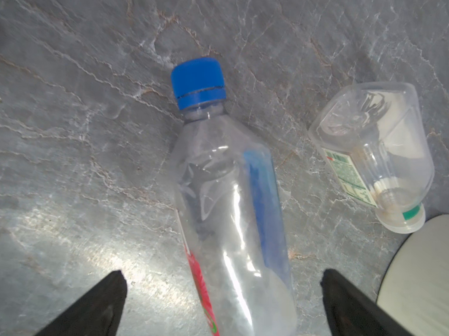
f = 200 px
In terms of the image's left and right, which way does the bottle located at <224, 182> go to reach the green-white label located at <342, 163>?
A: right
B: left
A
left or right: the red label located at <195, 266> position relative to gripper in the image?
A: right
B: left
B
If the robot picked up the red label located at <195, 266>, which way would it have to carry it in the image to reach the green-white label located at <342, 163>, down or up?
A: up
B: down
A
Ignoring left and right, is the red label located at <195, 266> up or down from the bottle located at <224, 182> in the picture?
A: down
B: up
A
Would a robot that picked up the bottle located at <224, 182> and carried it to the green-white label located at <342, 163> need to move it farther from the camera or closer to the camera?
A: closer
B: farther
B
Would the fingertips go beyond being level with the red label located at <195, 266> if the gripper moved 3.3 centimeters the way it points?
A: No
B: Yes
B
